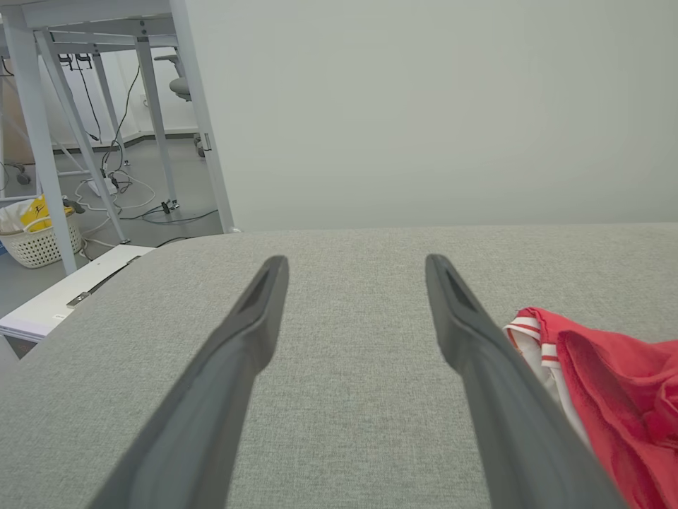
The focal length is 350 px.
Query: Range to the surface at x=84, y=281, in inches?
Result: 31.9 inches
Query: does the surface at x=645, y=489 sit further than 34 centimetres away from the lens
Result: no
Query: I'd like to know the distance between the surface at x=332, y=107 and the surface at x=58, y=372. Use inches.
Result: 22.1 inches
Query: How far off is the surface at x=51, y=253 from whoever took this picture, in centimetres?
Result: 128.9 centimetres
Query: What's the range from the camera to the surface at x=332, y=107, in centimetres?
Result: 64.0 centimetres
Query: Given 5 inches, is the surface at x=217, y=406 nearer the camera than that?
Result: yes
